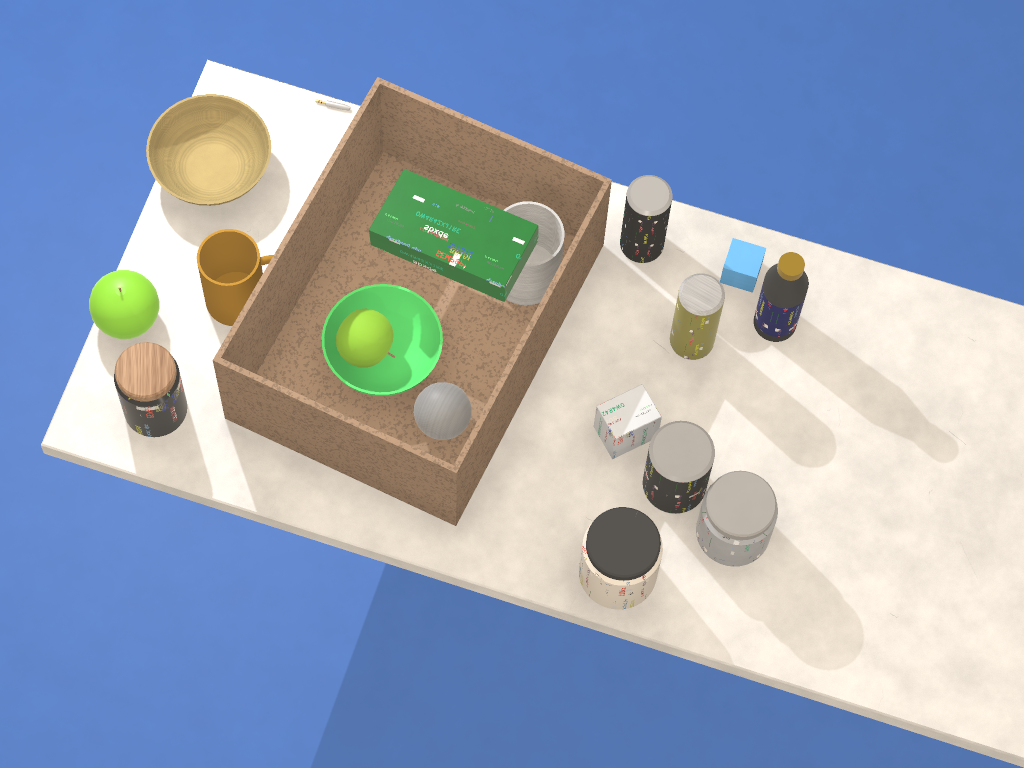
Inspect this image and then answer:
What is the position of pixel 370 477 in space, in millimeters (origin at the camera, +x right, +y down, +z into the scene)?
(-162, 107, 2924)

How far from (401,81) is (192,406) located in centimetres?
119.1

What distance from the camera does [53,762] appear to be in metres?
3.605

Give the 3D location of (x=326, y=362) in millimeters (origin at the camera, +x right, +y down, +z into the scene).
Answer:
(-218, -25, 3007)

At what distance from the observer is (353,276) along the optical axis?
305.2 cm

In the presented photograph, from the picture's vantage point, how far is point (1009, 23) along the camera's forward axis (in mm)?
4113

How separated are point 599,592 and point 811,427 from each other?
338 mm

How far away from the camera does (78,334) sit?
152.05 inches

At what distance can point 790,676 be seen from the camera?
2874 mm

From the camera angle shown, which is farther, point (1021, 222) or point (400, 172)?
point (1021, 222)

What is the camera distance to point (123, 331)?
296.8 cm

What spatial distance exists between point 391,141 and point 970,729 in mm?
970

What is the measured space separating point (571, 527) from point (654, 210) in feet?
1.237

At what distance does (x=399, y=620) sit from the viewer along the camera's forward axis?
12.133 ft

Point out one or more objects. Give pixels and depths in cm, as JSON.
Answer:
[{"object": "box", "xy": [454, 235], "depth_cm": 291.7}, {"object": "bottle", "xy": [781, 298], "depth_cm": 292.9}]

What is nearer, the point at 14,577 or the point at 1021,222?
the point at 14,577

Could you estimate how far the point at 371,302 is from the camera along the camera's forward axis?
9.887 ft

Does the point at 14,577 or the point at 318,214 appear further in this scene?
the point at 14,577
